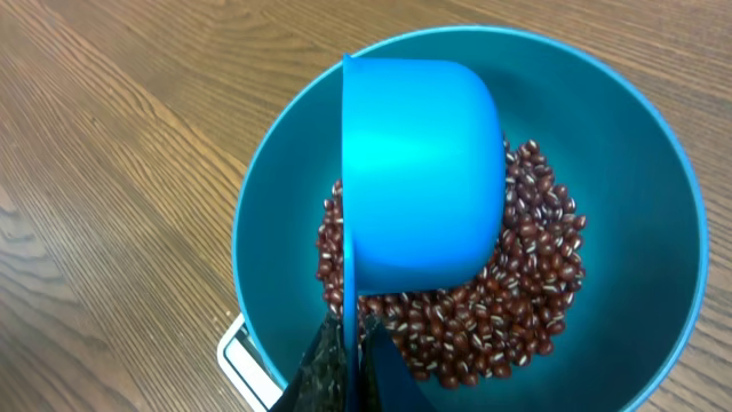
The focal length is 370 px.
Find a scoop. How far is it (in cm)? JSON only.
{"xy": [423, 167], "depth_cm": 9.9}
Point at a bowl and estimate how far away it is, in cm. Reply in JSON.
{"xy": [570, 107], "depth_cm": 15.8}
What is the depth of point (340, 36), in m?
0.320
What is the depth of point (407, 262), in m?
0.107
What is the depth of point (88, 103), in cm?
37.4
